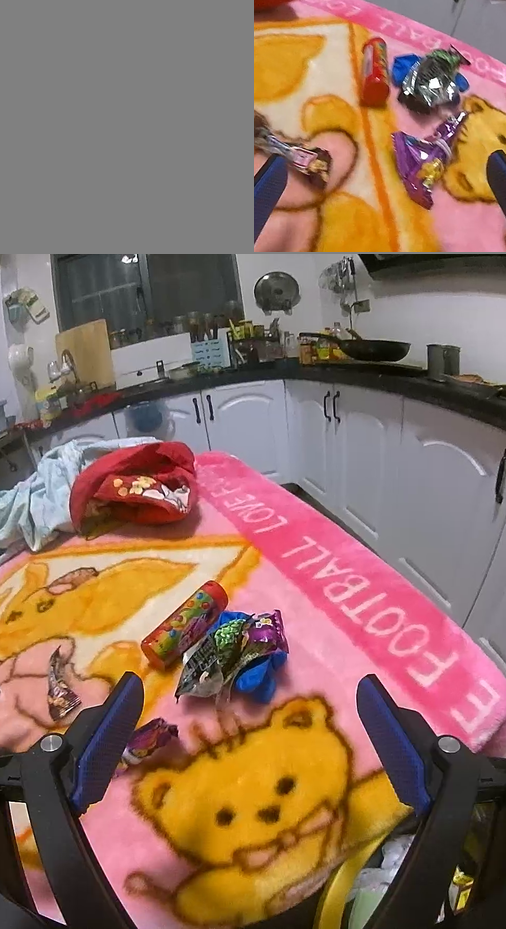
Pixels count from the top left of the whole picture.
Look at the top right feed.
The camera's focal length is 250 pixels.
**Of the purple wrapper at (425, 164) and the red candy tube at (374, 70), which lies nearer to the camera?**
The purple wrapper.

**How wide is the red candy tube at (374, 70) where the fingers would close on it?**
Approximately 2.7 centimetres.

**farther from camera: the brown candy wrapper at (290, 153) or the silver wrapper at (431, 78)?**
The silver wrapper.

